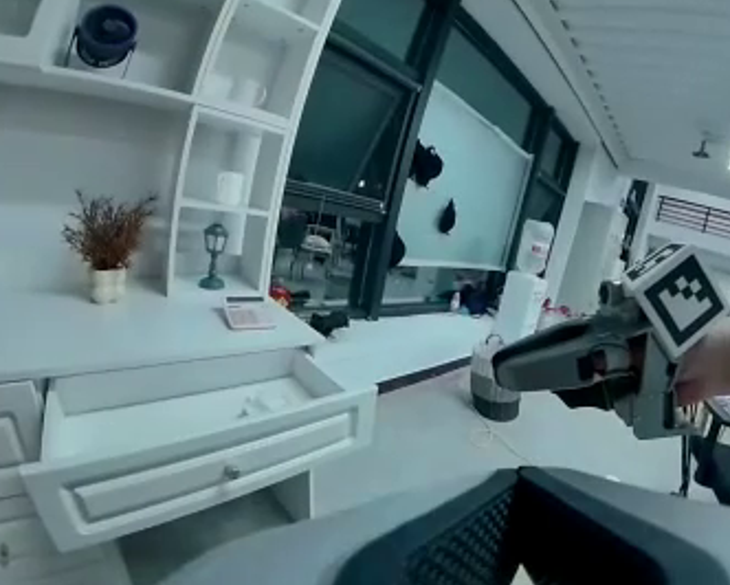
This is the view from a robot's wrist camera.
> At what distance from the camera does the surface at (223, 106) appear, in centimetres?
89.6 centimetres.
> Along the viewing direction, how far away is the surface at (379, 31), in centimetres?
178.0 centimetres.
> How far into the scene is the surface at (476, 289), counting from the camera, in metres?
3.108 metres.
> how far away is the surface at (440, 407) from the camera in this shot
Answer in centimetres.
197.6 centimetres.
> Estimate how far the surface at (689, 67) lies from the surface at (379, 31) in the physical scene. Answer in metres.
2.358 metres.
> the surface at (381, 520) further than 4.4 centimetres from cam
Yes.
